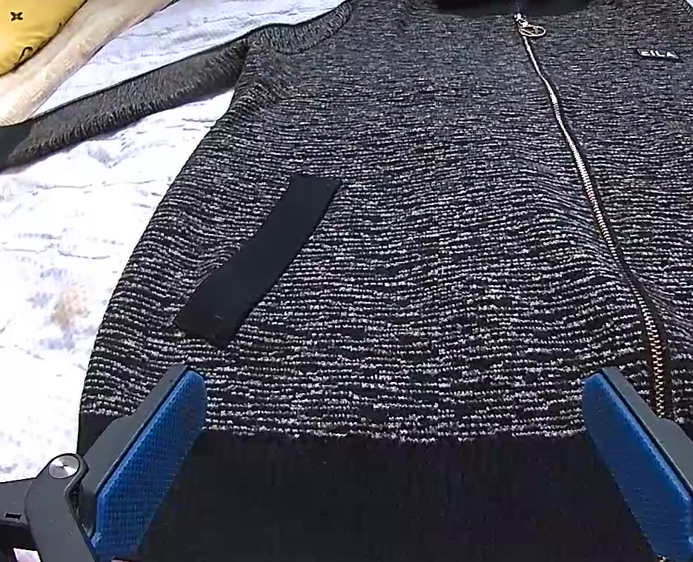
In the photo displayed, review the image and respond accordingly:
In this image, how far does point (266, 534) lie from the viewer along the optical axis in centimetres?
13.5

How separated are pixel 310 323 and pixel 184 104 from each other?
0.881ft

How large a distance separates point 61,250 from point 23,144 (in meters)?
0.226

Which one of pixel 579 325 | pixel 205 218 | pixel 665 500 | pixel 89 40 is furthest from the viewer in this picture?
pixel 89 40

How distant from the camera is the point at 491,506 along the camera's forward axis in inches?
5.01

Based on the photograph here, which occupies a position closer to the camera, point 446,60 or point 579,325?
point 579,325

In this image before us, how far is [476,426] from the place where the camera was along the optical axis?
0.143 m

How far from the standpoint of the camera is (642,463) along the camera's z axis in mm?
75

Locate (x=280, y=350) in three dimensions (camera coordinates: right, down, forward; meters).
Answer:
(-0.026, 0.028, 0.178)

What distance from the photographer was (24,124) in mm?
412

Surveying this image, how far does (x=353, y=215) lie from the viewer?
0.223m

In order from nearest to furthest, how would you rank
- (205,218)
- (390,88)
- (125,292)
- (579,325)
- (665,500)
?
(665,500) < (579,325) < (125,292) < (205,218) < (390,88)

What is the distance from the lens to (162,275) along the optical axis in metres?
0.207

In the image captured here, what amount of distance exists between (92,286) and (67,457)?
17.8cm

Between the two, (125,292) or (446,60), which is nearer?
(125,292)

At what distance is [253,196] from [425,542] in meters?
0.190

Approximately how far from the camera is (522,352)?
15.3 centimetres

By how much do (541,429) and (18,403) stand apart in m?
0.239

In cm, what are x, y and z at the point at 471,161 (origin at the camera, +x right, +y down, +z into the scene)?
(6.6, -6.3, 23.0)

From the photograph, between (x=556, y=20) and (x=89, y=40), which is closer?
(x=556, y=20)

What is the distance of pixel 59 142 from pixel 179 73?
13.4 cm

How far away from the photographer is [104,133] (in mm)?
352

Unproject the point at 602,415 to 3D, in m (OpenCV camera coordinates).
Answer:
(0.062, 0.035, 0.096)
